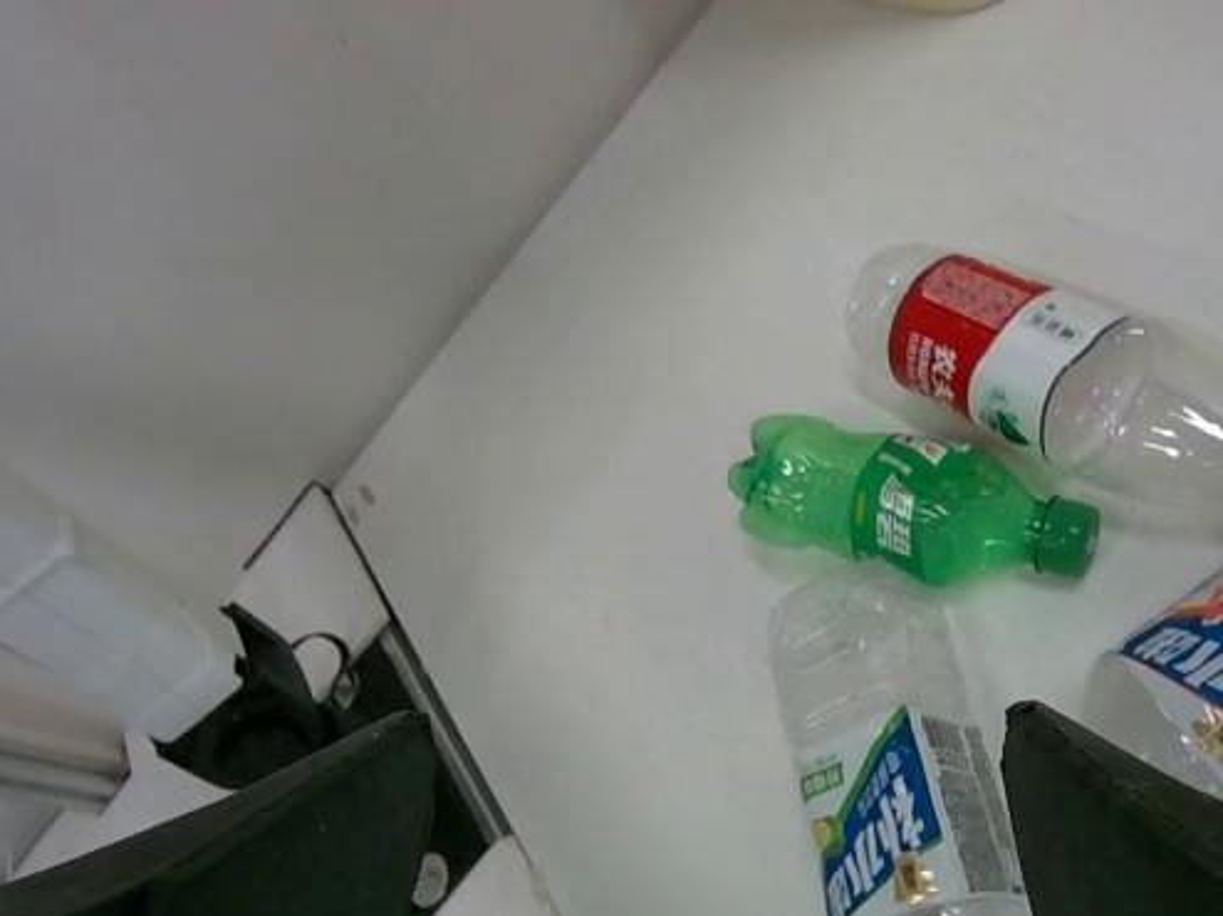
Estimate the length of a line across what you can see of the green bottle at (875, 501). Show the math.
Actual span ≈ 16.1 cm
Edge pixels: (732, 476), (1095, 541)
Apparent span = sqrt((1095 - 732)^2 + (541 - 476)^2) = 369 px
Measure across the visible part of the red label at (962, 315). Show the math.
Actual span ≈ 5.9 cm
Edge pixels: (916, 390), (992, 268)
Apparent span = sqrt((992 - 916)^2 + (390 - 268)^2) = 144 px
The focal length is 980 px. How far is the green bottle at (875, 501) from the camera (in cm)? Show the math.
Depth = focal length * actual span / apparent span = 980 * 16.1 / 369 = 42.8 cm
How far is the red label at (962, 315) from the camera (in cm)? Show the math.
Depth = focal length * actual span / apparent span = 980 * 5.9 / 144 = 40.2 cm
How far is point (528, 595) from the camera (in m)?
0.589
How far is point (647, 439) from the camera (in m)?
0.578
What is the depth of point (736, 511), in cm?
51.8
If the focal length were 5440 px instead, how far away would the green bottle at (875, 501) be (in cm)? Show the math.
Depth = focal length * actual span / apparent span = 5440 * 16.1 / 369 = 237.4 cm
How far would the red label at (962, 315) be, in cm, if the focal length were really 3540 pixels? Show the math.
Depth = focal length * actual span / apparent span = 3540 * 5.9 / 144 = 145.0 cm
